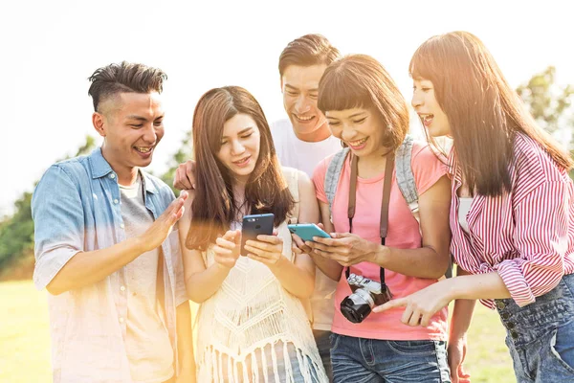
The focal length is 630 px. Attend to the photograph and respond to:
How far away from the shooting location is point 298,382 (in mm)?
3420

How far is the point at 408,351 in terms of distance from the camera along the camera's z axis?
11.4 ft

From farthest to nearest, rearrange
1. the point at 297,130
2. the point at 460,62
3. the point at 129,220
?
the point at 297,130 → the point at 129,220 → the point at 460,62

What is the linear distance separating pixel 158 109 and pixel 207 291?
1.19 metres

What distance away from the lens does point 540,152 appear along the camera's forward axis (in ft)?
9.93

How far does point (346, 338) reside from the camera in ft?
11.9

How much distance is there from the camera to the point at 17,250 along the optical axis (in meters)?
26.5

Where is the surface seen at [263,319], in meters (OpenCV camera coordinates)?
(-0.13, 0.72, 3.57)

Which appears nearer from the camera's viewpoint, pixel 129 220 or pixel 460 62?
pixel 460 62

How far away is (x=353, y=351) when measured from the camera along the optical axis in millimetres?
3594

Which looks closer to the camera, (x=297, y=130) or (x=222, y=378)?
(x=222, y=378)

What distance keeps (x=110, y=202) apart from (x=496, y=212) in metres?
2.14

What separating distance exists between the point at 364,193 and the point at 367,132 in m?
0.36

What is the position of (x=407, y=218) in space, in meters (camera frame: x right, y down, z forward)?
(0.69, 0.16, 3.60)

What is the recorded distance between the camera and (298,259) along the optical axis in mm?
3848

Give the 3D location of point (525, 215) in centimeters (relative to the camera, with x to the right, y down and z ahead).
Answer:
(113, 12, 298)

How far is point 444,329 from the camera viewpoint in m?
3.60

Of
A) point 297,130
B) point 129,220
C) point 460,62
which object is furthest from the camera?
point 297,130

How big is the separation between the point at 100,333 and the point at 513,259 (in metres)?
2.24

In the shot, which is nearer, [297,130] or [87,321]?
[87,321]

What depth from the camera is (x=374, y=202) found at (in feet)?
12.0

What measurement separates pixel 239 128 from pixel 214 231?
646mm

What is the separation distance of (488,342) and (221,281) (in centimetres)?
905
